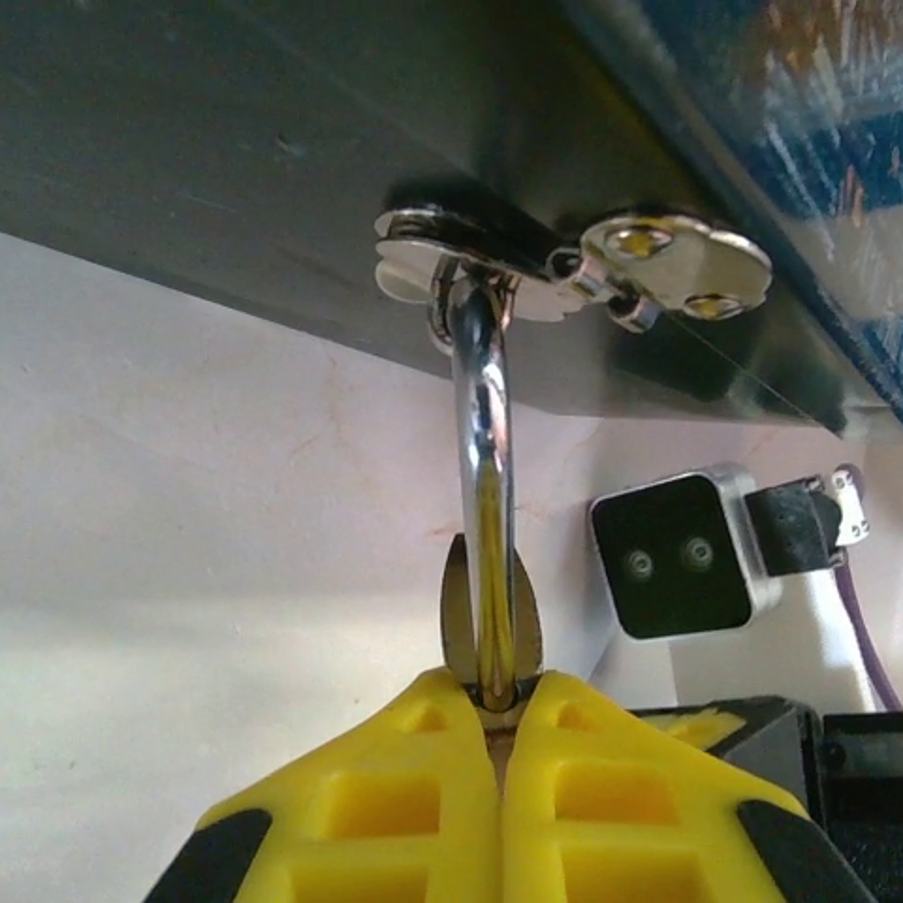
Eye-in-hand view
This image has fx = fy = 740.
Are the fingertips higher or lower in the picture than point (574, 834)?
higher

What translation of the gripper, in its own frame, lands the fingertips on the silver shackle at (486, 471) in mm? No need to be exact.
left by 2, up by 36, back by 0

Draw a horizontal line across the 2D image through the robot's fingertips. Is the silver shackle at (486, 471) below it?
no

